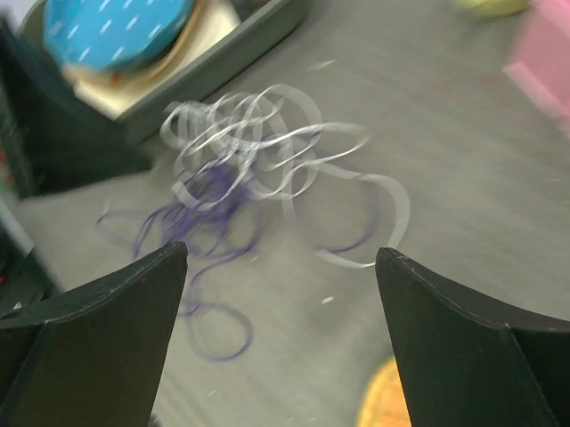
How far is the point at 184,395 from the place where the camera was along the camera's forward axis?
32.0cm

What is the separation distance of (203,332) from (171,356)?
0.133ft

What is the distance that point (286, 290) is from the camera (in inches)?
12.47

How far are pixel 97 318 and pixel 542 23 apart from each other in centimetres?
31.1

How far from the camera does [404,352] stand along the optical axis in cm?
11.5

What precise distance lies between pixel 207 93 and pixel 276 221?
172 mm

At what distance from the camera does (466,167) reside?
0.297 metres

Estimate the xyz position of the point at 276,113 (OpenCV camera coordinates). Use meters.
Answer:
(-0.010, -0.105, 0.368)

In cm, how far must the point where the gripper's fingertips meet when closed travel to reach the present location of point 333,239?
17.2

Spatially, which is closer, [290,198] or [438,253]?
[438,253]

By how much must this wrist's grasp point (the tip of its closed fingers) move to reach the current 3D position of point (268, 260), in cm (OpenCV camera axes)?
(-1.4, 2.7, 18.0)

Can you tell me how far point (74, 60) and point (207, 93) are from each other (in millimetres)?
154

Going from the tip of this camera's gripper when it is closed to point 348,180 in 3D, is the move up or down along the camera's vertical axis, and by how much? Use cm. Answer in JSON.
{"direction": "up", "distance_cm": 4.9}

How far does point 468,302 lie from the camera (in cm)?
8.5

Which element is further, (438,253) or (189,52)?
(189,52)

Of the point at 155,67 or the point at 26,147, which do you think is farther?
the point at 155,67

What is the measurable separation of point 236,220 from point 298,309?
4.23 inches

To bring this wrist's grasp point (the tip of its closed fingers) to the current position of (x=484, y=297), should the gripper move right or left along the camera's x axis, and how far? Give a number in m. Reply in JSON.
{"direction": "right", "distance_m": 0.055}

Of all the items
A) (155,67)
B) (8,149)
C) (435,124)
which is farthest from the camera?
(155,67)

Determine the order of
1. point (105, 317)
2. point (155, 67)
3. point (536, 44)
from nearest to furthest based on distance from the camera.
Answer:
point (105, 317) → point (536, 44) → point (155, 67)

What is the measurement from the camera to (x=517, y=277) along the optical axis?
26.5cm

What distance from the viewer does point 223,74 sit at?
1.232 ft

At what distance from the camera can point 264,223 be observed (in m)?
0.340

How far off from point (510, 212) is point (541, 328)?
0.257m

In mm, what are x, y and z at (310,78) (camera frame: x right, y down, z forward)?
(25, -142, 366)

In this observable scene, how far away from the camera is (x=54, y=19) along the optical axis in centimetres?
40.8

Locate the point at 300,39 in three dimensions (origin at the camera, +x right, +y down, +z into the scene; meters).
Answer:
(0.016, -0.192, 0.384)
